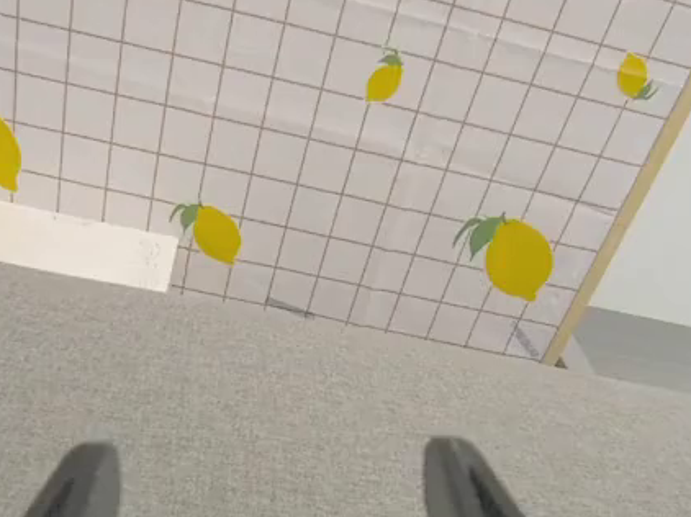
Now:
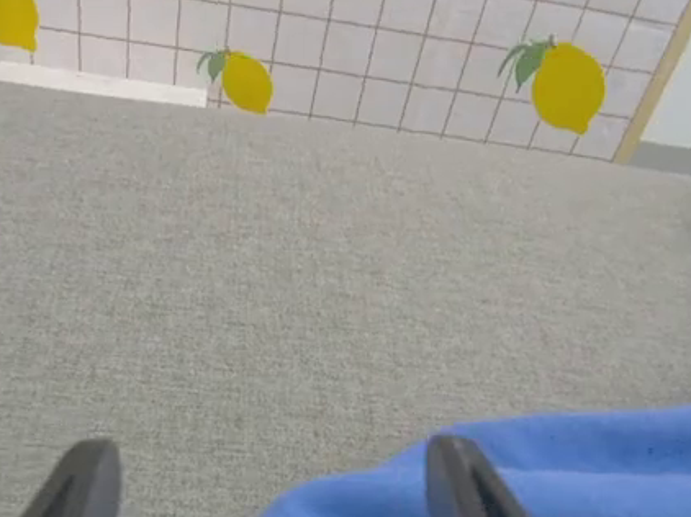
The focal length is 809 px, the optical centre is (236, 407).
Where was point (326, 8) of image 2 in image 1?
[295, 174]
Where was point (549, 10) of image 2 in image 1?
[501, 190]
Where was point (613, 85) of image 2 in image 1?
[560, 260]
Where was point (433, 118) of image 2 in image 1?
[391, 279]
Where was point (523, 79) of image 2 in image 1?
[476, 249]
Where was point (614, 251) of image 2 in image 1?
[541, 471]
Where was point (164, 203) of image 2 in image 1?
[113, 406]
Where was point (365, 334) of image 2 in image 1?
out of view
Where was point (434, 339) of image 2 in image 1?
out of view
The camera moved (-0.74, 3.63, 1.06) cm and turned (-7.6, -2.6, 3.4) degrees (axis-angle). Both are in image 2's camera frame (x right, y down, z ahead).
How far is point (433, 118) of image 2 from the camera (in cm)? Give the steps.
Same point in image 1: (391, 279)
Lens distortion: small
With the camera's turn undone = (391, 279) rotated by (7.6, 2.6, -3.4) degrees = (423, 154)
Shift in y = 154 − 118 = 36 px
Pixels from centre = 154 − 407 = -253 px
Depth = (focal length × move down − pixels from centre × move ahead) ÷ shift = (809 × 3.63 − (-253) × 1.06) ÷ 36 = (2936.67 − (-268.18)) ÷ 36 = 3204.85 ÷ 36 = 89.0 cm
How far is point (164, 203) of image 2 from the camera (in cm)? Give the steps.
Same point in image 1: (113, 406)
Lens distortion: small
With the camera's turn undone = (113, 406) rotated by (7.6, 2.6, -3.4) degrees = (146, 305)
Shift in y = 305 − 203 = 102 px
Pixels from centre = 305 − 407 = -102 px
Depth = (focal length × move down − pixels from centre × move ahead) ÷ shift = (809 × 3.63 − (-102) × 1.06) ÷ 102 = (2936.67 − (-108.12)) ÷ 102 = 3044.79 ÷ 102 = 29.9 cm
